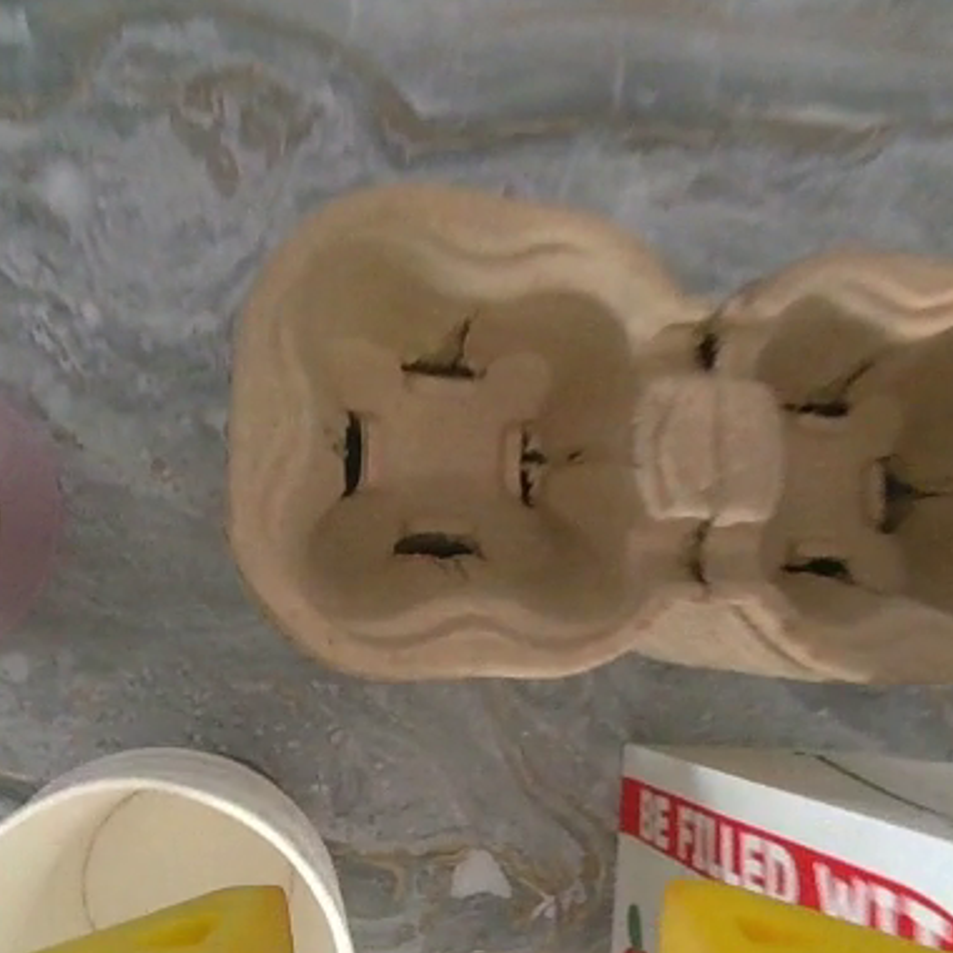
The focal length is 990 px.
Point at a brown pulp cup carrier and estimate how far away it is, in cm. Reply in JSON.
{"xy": [520, 457], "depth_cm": 25.5}
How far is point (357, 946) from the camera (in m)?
0.348
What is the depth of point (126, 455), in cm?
35.0
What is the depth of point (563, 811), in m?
0.361
